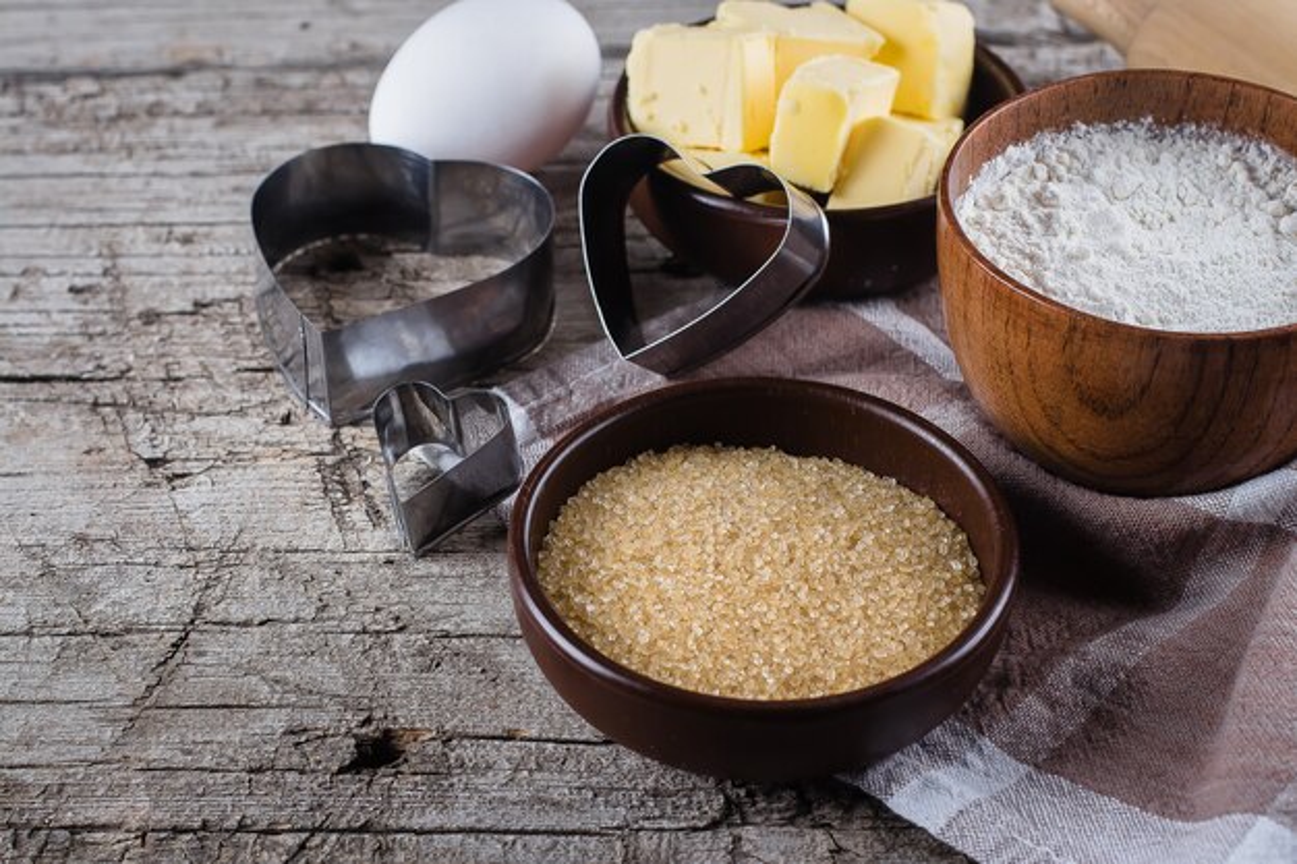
Camera distance of the brown sugar at pixel (759, 570)?
51.8 centimetres

Which is the more faraway one, the pale yellow butter at pixel (703, 85) or the spot at pixel (407, 641)?
the pale yellow butter at pixel (703, 85)

Length of the straight line joining the bowl rim at pixel (757, 705) and the pale yellow butter at pixel (703, 85)?
21.3 centimetres

From the camera, how far is the brown ceramic bowl at pixel (765, 720)?
47.0 centimetres

